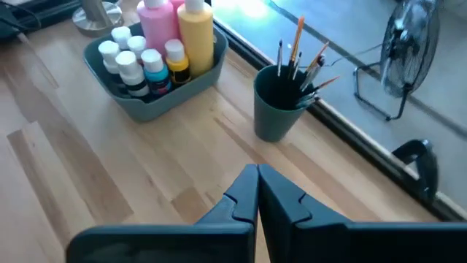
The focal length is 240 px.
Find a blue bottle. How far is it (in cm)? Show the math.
Position in the image: (156, 71)
Edges: (148, 49), (163, 95)
Size in pixels = sqrt((163 - 148)**2 + (95 - 49)**2) = 48 px
Physical size ~ 7.4 cm
Distance from the camera = focal length * physical size / size in pixels = 240 * 7.4 / 48 = 37.0 cm
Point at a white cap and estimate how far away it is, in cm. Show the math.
Position in the image: (120, 33)
Edges: (115, 40), (131, 35)
Size in pixels = sqrt((131 - 115)**2 + (40 - 35)**2) = 17 px
Physical size ~ 2.5 cm
Distance from the camera = focal length * physical size / size in pixels = 240 * 2.5 / 17 = 35.3 cm
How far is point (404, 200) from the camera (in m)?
0.36
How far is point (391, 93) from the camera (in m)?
1.44
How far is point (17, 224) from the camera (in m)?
0.30
